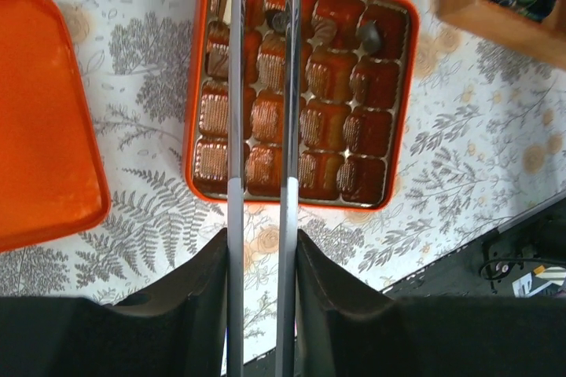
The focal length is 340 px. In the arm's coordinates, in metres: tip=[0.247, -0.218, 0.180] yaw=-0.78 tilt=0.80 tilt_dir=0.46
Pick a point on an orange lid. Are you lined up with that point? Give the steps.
Orange lid: pixel (22, 192)
Spot straight below the gripper: (215, 197)
Error right in the picture ≈ -0.146 m
Error up in the picture ≈ 0.004 m
Picture right, in the arm's axes = (cos(yaw), sin(yaw)) = (cos(-0.78), sin(-0.78)) = (0.711, -0.703)
Picture up, in the arm's axes = (-sin(yaw), cos(yaw)) = (0.703, 0.711)
Move = error right × picture right + error up × picture up = -0.146 × (0.711, -0.703) + 0.004 × (0.703, 0.711) = (-0.101, 0.105) m
New position = tip + move = (0.247, -0.218) + (-0.101, 0.105) = (0.146, -0.113) m
Distance to move = √((-0.101)² + 0.105²) = 0.146 m
Lined up (within 0.02 m)? 0.146 ≥ 0.02, so no
